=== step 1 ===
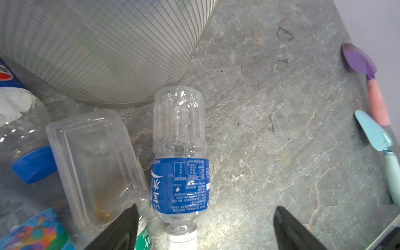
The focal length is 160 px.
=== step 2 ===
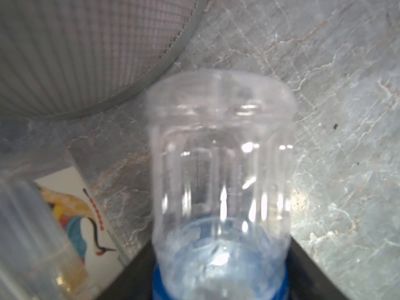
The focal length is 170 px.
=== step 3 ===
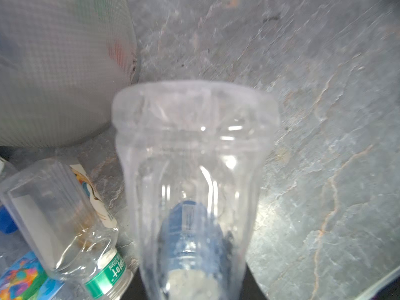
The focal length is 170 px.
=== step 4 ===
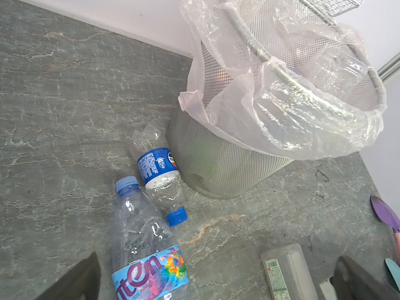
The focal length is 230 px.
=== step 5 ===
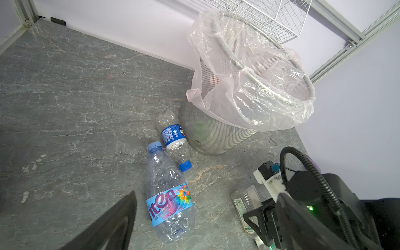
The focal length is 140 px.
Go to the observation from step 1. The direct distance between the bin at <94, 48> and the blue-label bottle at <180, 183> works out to 11.9 cm.
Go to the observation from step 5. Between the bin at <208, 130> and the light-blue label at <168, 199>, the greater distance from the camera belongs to the bin.
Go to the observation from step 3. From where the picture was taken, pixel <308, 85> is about 24.4 cm away.
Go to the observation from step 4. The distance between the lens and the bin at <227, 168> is 36.1 cm.
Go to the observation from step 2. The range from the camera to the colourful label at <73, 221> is 8.6 cm.
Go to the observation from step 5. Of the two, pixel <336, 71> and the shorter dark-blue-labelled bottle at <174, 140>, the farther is pixel <336, 71>.
